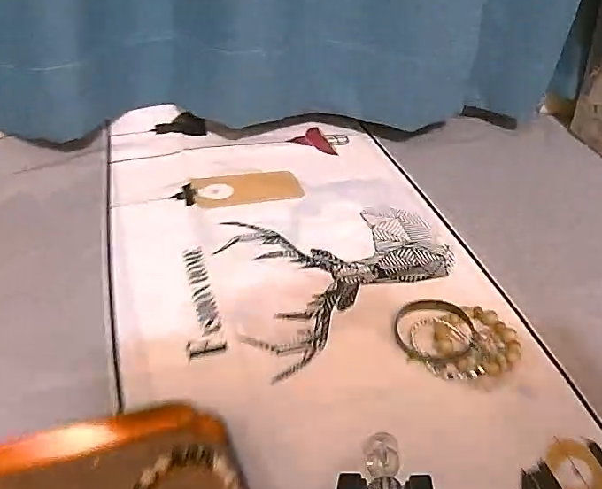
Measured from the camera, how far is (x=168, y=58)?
62.8 cm

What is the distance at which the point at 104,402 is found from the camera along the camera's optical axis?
13.36 inches

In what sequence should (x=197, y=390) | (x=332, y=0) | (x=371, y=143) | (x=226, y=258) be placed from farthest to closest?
(x=371, y=143) > (x=332, y=0) > (x=226, y=258) > (x=197, y=390)

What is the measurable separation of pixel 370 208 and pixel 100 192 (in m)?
0.280

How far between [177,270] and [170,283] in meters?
0.017

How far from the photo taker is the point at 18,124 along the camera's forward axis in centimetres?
58.9

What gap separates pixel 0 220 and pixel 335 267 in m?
0.347

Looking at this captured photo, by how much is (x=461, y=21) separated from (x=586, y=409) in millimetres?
461

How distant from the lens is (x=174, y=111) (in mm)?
697

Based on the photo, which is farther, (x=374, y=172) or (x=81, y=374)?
(x=374, y=172)

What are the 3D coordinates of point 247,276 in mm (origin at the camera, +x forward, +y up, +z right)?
(450, -26, -44)

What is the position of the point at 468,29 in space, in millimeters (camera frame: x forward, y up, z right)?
(607, 268, 190)

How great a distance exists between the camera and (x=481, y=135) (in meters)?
0.738

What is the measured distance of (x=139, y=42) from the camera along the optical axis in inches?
23.80

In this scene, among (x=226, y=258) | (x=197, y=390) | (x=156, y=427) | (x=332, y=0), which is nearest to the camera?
(x=156, y=427)

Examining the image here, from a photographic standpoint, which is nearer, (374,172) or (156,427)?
(156,427)

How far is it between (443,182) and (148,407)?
42.3 cm

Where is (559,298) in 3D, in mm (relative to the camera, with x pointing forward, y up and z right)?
(459, -44, 235)

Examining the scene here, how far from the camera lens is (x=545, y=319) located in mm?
433

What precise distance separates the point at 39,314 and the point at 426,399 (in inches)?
12.09

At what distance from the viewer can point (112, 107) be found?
2.043 feet

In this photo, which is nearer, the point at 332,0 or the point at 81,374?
the point at 81,374

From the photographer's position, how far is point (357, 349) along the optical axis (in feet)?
1.284
